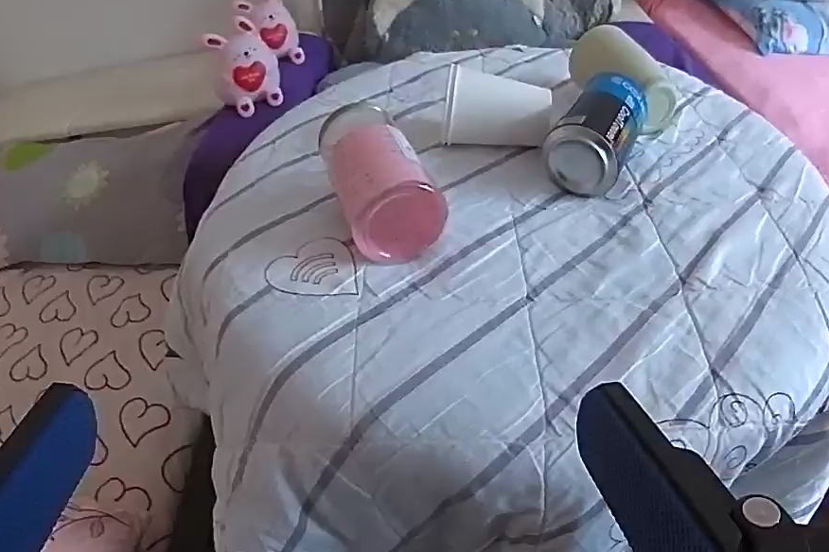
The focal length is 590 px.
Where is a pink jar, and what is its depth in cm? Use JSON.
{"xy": [389, 193], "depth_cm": 37.8}
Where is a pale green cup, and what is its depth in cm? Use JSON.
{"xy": [623, 62], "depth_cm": 48.5}
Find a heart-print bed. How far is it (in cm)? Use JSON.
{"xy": [14, 336], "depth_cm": 103.9}
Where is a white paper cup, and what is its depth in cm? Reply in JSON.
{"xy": [491, 109], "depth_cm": 48.0}
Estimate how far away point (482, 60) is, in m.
0.671
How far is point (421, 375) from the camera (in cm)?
32.4
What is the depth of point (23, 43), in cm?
168.3
